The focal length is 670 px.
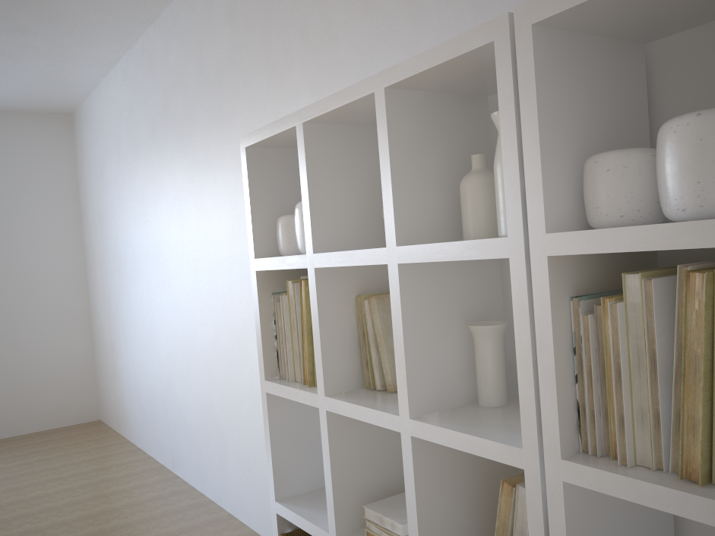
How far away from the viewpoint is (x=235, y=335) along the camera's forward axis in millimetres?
3343

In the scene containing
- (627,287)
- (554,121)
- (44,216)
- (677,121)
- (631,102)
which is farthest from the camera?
(44,216)

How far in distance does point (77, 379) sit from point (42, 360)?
1.13ft

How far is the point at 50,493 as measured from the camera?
4197mm

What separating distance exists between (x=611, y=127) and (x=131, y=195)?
3998 mm

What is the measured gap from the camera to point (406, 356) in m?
1.58

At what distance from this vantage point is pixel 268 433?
2259mm

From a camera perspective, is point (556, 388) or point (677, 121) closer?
point (677, 121)

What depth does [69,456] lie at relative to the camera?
16.4 feet

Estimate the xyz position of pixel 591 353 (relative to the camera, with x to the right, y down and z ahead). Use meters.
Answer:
(0.42, 0.15, 1.19)

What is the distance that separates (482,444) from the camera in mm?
1376

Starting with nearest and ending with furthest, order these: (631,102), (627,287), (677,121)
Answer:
1. (677,121)
2. (627,287)
3. (631,102)

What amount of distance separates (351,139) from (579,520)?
1.21m

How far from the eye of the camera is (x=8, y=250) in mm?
5828

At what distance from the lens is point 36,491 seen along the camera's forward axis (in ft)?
14.0

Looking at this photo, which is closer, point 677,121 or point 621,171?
point 677,121

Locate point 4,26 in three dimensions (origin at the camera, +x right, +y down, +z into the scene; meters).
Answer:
(-2.01, -1.38, 3.89)

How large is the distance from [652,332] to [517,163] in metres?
0.38

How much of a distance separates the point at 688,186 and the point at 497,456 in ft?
2.10

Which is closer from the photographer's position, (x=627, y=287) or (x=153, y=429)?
(x=627, y=287)

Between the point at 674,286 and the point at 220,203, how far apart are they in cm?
258

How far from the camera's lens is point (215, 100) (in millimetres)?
3320

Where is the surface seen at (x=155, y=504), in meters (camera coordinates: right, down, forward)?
(-1.15, 1.35, 3.84)
